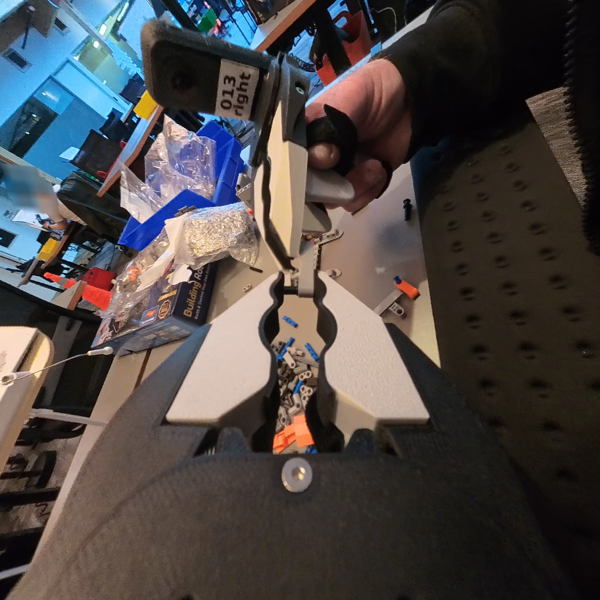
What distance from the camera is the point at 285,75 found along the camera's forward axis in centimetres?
15.6

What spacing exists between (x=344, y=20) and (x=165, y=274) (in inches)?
90.15

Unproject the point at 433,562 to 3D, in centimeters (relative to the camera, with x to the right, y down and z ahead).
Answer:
(2.1, 4.1, 3.9)

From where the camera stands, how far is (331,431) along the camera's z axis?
0.213 meters

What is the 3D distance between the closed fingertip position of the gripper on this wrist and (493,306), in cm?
13.6

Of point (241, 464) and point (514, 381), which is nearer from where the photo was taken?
point (241, 464)

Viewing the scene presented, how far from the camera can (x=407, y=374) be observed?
74 millimetres

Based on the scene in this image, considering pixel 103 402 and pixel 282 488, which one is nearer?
pixel 282 488

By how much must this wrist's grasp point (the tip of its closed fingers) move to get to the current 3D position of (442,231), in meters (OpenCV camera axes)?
(0.122, -0.044, 0.064)

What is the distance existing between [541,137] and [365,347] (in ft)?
0.828

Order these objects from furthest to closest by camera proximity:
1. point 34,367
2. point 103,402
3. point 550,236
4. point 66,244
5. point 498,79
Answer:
point 66,244
point 103,402
point 34,367
point 498,79
point 550,236

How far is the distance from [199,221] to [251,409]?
1.311 ft

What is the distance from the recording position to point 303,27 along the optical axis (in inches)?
47.26

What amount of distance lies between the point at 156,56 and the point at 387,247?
0.771ft

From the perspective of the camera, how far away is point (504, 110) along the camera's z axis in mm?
236

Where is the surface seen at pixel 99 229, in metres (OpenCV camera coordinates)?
(-2.535, -0.891, 3.183)

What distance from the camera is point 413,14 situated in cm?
146.2

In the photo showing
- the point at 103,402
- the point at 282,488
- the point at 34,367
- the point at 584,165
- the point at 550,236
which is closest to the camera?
the point at 282,488

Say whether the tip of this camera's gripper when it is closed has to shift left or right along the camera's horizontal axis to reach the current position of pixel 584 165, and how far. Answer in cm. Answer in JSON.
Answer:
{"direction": "right", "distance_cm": 15.8}

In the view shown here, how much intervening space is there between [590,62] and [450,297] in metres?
0.132

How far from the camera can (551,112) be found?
1.271 ft

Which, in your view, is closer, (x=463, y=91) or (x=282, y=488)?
(x=282, y=488)

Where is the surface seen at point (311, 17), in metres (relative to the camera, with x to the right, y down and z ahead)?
(0.051, -1.300, 1.156)

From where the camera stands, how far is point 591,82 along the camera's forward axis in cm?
11.5

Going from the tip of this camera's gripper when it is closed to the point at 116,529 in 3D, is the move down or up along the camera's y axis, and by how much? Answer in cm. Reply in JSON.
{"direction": "down", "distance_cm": 5.4}

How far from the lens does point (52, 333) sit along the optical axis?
1.141 m

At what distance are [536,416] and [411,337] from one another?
0.090 m
